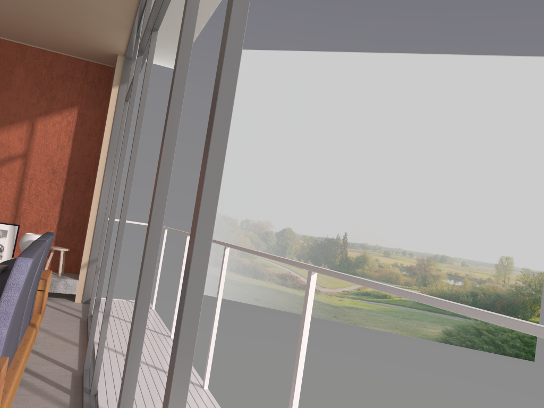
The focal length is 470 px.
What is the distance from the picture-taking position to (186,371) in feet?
3.11

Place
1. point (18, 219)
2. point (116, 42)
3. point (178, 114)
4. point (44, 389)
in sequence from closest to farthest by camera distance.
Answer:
1. point (178, 114)
2. point (44, 389)
3. point (116, 42)
4. point (18, 219)

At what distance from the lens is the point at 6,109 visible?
19.8 feet

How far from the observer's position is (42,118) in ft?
20.3

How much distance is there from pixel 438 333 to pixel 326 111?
442 inches

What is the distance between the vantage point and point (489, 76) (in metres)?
20.6

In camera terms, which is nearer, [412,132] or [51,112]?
[51,112]

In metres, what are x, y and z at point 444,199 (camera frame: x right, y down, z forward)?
(7.58, -0.20, 20.65)

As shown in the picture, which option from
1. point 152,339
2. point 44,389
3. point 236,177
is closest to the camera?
point 44,389

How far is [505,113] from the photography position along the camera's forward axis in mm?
20285

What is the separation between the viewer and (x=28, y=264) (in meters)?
2.04

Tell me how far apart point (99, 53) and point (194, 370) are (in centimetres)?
439

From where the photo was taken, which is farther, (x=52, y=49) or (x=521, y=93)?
(x=521, y=93)

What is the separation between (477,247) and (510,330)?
3577 mm

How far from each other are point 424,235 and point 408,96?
20.9 feet

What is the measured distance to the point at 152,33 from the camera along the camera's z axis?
3.01 meters

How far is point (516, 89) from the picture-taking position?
20.3m

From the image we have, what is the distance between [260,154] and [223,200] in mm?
2940

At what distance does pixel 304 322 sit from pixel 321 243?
20.2m

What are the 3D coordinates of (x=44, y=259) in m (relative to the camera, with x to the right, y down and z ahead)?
(-1.57, 0.38, 3.24)

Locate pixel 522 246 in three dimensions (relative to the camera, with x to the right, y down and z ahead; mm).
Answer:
(10398, 1753, 19557)

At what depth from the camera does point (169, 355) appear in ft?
12.8

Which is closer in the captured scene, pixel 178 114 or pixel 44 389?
pixel 178 114
